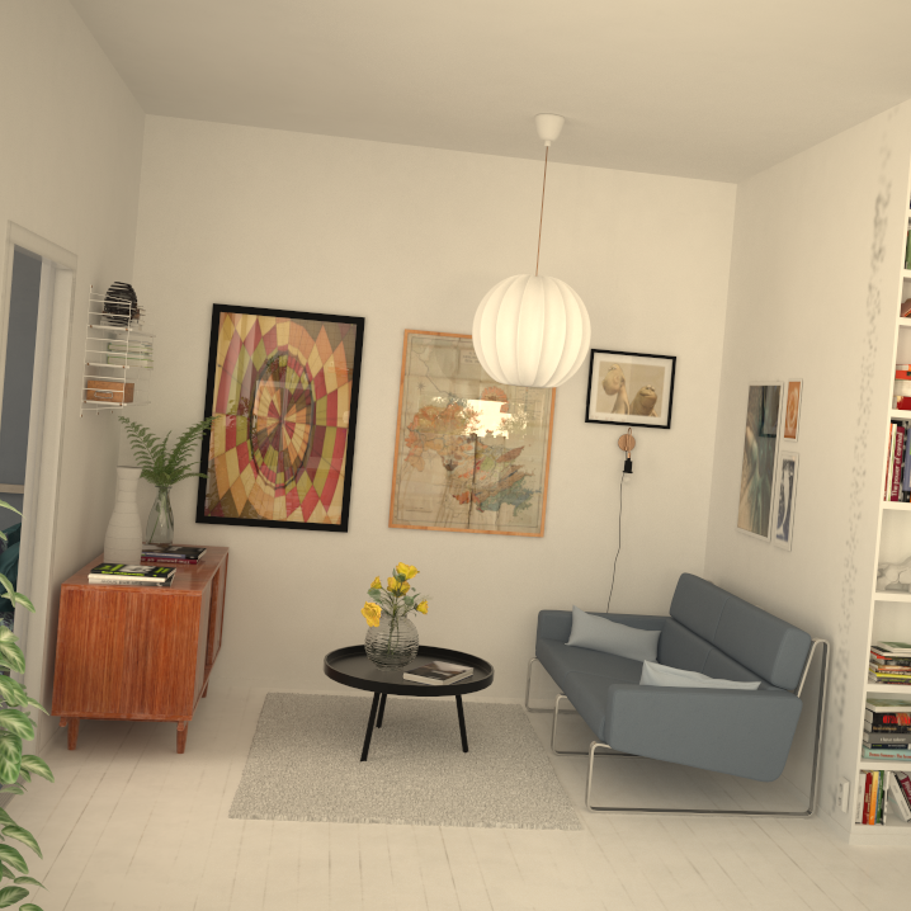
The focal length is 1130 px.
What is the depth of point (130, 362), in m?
5.309
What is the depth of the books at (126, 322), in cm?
502.6
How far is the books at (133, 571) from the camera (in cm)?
467.5
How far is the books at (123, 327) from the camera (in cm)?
502.3
